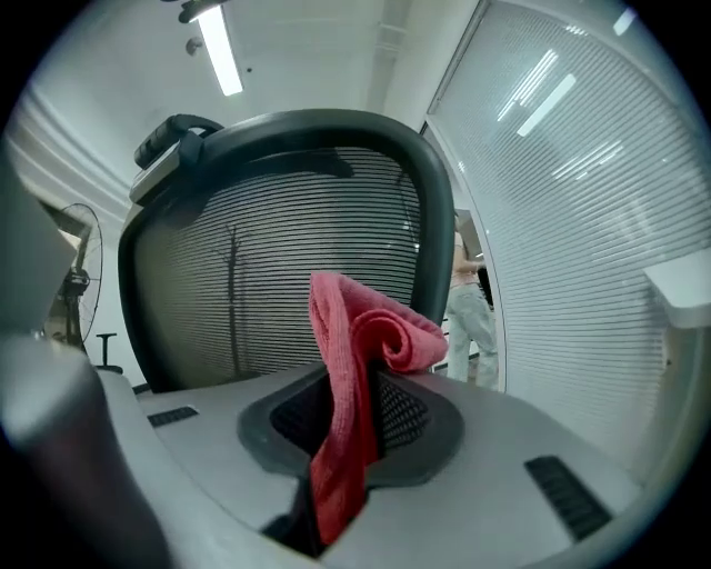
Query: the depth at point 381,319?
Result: 9.5 centimetres
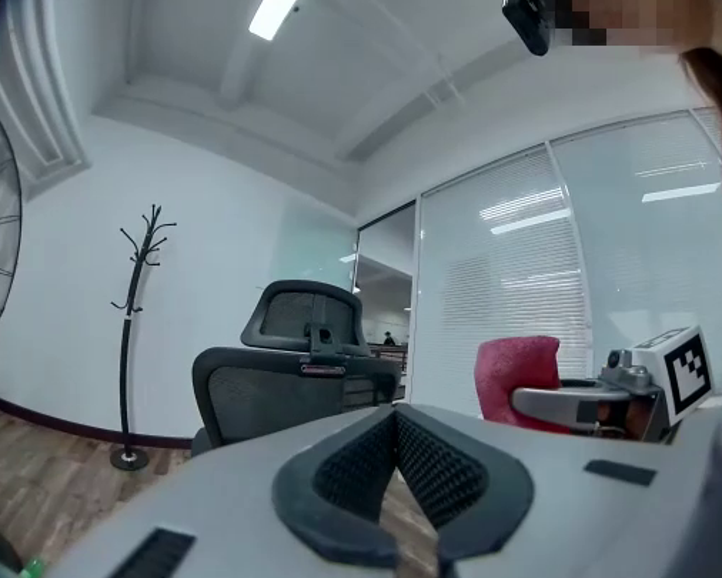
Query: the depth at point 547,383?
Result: 13.6 centimetres
